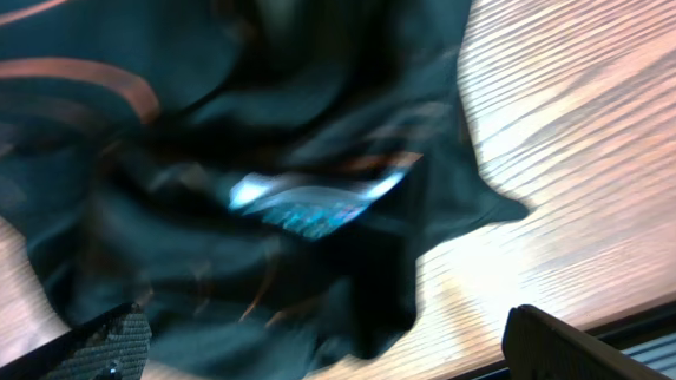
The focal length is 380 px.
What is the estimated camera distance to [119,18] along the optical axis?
11.7 cm

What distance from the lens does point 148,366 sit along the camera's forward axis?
22.4cm

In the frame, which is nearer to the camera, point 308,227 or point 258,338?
point 308,227

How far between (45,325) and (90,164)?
0.111m

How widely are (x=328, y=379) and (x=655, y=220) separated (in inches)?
8.64

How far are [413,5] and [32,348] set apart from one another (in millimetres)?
256

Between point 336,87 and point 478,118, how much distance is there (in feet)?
0.202

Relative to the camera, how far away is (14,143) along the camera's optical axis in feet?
0.448

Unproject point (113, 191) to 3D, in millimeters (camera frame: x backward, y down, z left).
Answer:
(-149, 1, 89)

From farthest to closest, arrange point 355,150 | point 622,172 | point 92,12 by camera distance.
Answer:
point 622,172 → point 355,150 → point 92,12

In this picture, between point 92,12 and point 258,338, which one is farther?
point 258,338

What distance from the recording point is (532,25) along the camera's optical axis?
0.138 m

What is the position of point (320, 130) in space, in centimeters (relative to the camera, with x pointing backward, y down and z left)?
(-14.9, -2.3, 0.7)

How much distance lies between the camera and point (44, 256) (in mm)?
166

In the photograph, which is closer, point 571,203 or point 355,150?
point 355,150

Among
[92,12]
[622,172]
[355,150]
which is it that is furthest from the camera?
[622,172]

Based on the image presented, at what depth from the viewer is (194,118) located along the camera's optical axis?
0.141m

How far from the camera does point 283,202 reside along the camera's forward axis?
162mm

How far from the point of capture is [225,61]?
0.425 feet

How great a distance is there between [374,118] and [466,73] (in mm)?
38

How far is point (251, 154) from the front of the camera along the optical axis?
151 millimetres

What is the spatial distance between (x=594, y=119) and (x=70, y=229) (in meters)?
0.230

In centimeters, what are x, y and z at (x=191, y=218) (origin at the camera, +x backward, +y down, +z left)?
(-16.0, 1.2, 6.2)
